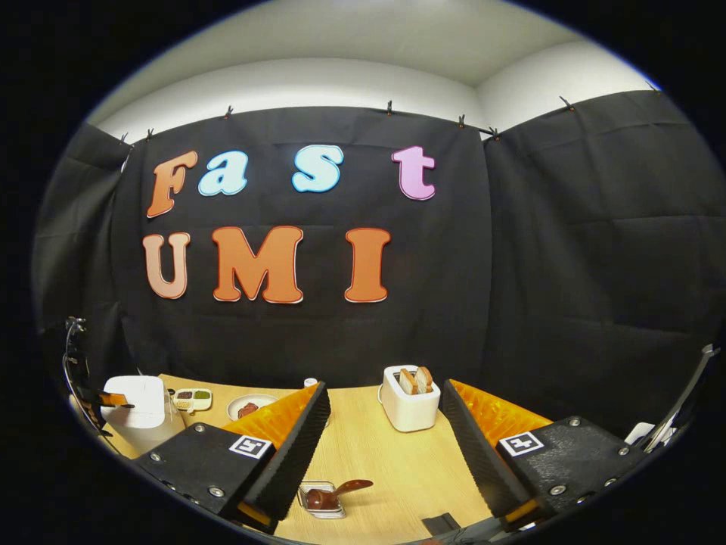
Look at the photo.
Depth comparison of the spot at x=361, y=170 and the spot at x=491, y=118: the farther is the spot at x=491, y=118.
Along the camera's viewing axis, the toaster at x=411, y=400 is 47.8 centimetres out.
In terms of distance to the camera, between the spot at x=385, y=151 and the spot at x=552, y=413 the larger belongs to the spot at x=385, y=151.
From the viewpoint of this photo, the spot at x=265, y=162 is 76.6 centimetres away.
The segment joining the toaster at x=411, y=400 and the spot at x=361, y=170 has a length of 84.8 centimetres.
